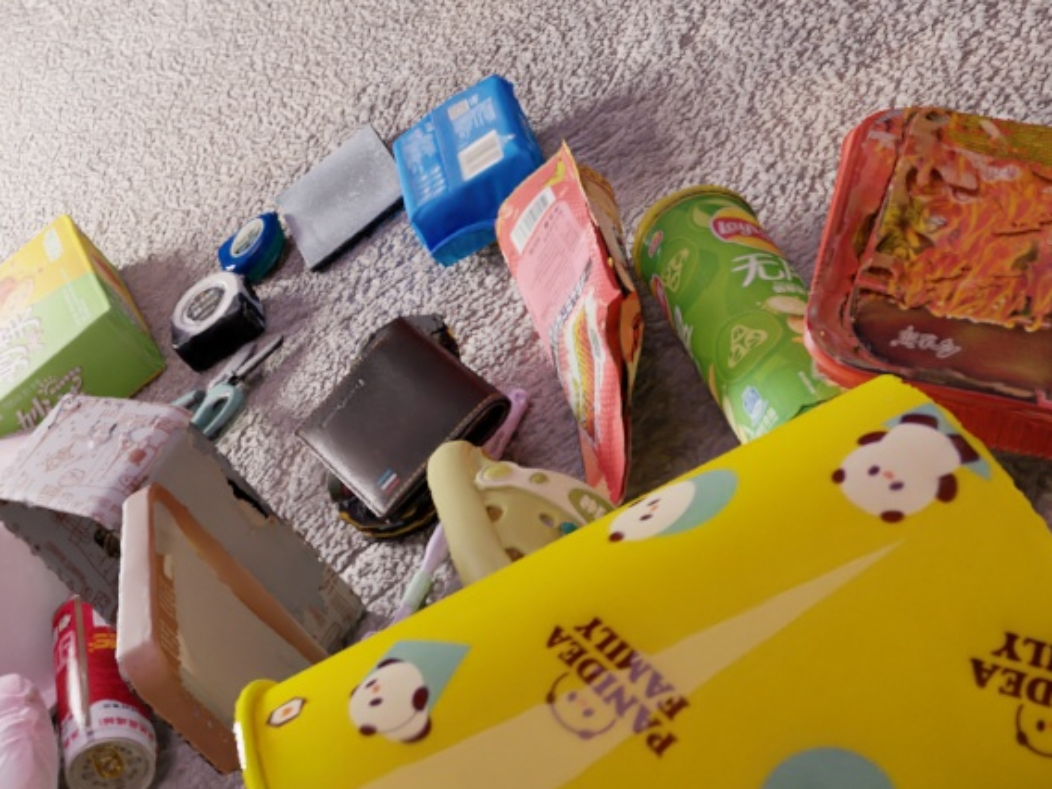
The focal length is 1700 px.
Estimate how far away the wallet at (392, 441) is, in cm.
95.4
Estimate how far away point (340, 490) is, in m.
0.98
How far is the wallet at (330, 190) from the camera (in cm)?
125.5
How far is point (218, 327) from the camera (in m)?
1.21
